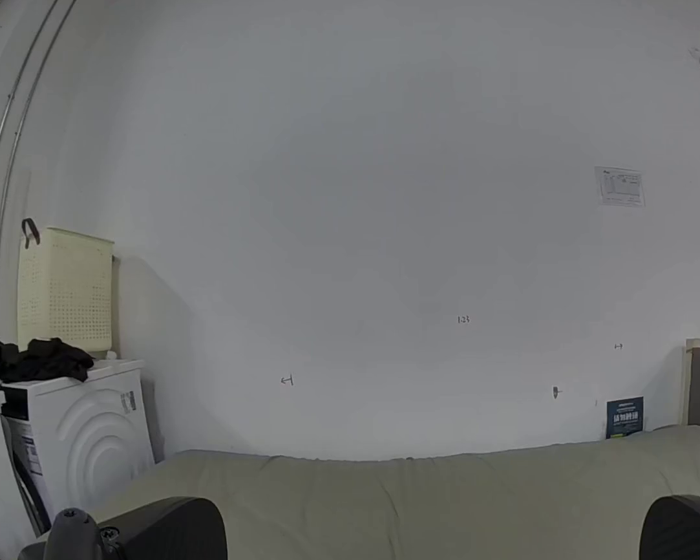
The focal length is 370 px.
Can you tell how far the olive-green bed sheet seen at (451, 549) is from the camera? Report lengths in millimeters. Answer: Around 576 millimeters.
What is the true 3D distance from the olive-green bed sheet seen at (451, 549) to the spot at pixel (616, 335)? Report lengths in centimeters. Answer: It comes to 101 centimeters.
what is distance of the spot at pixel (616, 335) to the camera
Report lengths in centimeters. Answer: Roughly 109 centimeters.
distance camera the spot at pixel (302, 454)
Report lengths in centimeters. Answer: Maybe 126 centimeters.
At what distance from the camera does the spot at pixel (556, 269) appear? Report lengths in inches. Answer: Somewhere near 46 inches.
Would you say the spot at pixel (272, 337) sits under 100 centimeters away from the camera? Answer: no
